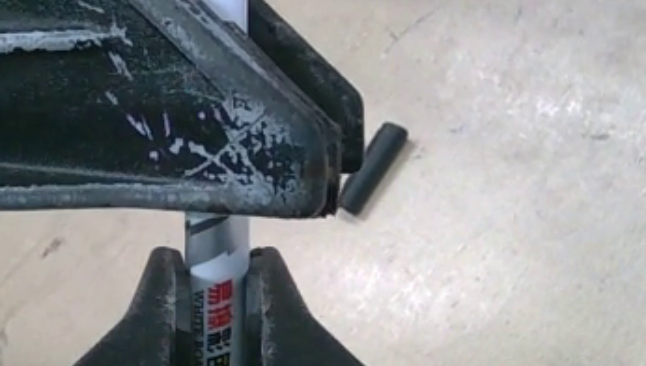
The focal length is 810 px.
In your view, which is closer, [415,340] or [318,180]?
[318,180]

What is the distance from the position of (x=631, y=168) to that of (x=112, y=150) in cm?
24.0

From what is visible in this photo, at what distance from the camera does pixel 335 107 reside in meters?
0.12

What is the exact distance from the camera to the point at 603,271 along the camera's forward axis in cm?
29.8

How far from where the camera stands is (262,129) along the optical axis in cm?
10.5

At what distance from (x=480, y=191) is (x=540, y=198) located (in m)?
0.02

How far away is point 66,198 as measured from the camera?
0.375 ft

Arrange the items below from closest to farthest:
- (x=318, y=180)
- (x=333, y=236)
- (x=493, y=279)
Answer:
(x=318, y=180) → (x=493, y=279) → (x=333, y=236)

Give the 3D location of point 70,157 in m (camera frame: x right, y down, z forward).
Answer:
(-0.037, -0.004, 0.114)

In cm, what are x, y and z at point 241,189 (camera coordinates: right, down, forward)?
(-1.1, 0.1, 10.8)

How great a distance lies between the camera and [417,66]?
0.36 metres

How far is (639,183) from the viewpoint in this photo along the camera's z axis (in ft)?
1.00

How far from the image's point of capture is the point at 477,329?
310 mm

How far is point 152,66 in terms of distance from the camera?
106mm

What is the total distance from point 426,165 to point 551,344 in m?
0.09

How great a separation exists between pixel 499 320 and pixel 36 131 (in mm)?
227

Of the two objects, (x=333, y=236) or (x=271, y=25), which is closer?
(x=271, y=25)

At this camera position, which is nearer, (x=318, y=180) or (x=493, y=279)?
(x=318, y=180)

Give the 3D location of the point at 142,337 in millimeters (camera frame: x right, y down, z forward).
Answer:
(-23, 20, 101)

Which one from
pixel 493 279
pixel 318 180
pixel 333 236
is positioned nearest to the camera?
pixel 318 180

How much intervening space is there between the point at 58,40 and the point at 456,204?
0.797 ft

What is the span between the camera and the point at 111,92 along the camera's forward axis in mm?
109

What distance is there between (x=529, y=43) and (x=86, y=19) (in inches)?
10.47
